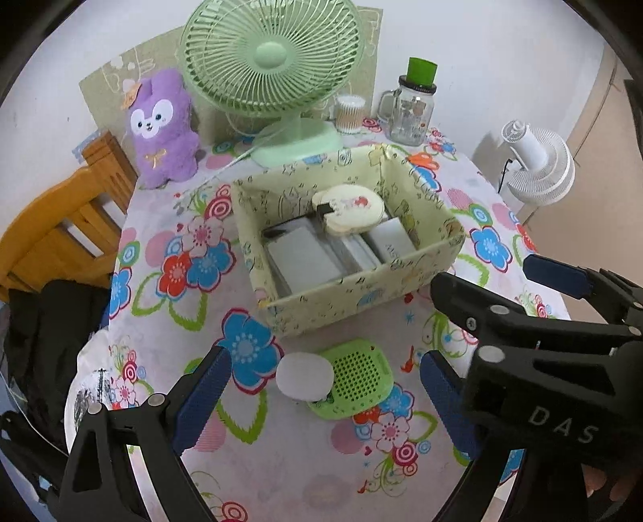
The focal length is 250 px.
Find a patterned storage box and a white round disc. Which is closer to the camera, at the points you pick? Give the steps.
Patterned storage box: pixel (362, 289), depth ≈ 19.6 cm
White round disc: pixel (304, 375), depth ≈ 21.7 cm
Compare the depths: 19.6 < 21.7
Closer to the camera: patterned storage box
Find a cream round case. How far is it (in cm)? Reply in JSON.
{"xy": [348, 209], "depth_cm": 26.3}
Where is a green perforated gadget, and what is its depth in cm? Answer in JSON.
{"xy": [358, 377], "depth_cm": 23.7}
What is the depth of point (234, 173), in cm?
38.3
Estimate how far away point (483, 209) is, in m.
0.355
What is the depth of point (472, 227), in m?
0.333
